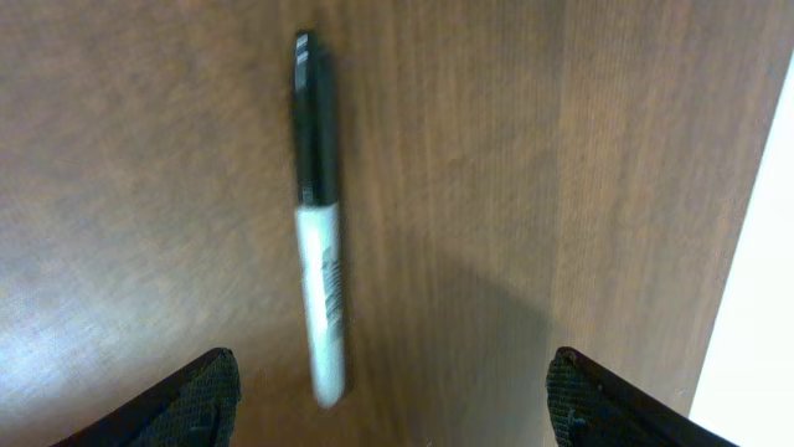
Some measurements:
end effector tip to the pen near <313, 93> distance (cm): 8.4
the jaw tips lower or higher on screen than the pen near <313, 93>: lower
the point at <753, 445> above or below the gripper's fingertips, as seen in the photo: below
